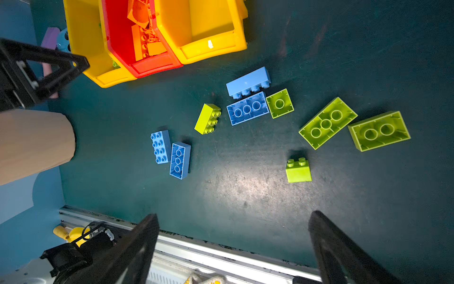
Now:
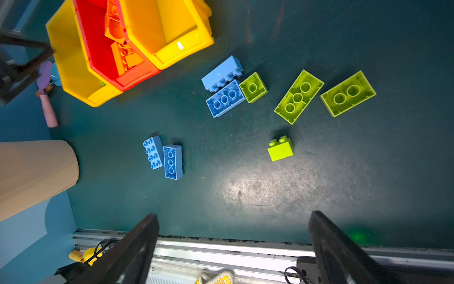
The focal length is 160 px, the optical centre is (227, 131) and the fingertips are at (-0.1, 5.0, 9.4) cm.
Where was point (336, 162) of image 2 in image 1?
[352, 194]
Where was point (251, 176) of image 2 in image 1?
[260, 190]
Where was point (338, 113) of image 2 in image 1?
[366, 148]
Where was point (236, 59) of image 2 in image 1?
[267, 71]
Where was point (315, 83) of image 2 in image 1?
[348, 113]
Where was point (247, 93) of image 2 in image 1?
[273, 108]
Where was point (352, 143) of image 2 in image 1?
[372, 179]
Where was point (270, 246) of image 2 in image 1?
[266, 260]
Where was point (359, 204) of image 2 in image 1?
[367, 239]
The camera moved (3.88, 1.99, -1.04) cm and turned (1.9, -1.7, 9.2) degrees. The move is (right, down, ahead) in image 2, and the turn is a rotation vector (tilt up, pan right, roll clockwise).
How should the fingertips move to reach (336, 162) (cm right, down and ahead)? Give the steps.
Match in image 1: (352, 194)
Lens distortion: small
With the camera's turn undone = (352, 194) rotated by (-1.9, 1.7, -9.2) degrees = (371, 180)
Shift in x = 371 - 336 = 35 px
Pixels from centre = 371 - 227 = 144 px
Depth = (focal length · move right - pixels from centre · move ahead) / shift = (160 · 3.88 - 144 · (-1.04)) / 35 = (620.8 - (-149.76)) / 35 = 770.56 / 35 = 22.0 cm
Right of the camera ≈ 15.0 cm
Down from the camera ≈ 4.0 cm
From the fingertips = (right, down, depth) - fingertips = (15.0, 4.0, 22.0) - (-0.1, 5.0, 9.4) = (15.1, -1.0, 12.6) cm
Between the fingers? no
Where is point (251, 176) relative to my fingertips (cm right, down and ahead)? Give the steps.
Match in image 1: (260, 190)
Lens distortion: small
With the camera's turn undone = (260, 190) rotated by (-1.9, 1.7, -9.2) degrees = (275, 190)
Shift in x = 275 - 251 = 24 px
Pixels from centre = 275 - 227 = 48 px
Depth = (focal length · move right - pixels from centre · move ahead) / shift = (160 · 3.88 - 48 · (-1.04)) / 24 = (620.8 - (-49.92)) / 24 = 670.72 / 24 = 27.9 cm
Right of the camera ≈ 4.2 cm
Down from the camera ≈ 7.3 cm
From the fingertips = (right, down, depth) - fingertips = (4.2, 7.3, 27.9) - (-0.1, 5.0, 9.4) = (4.3, 2.3, 18.5) cm
Between the fingers? no
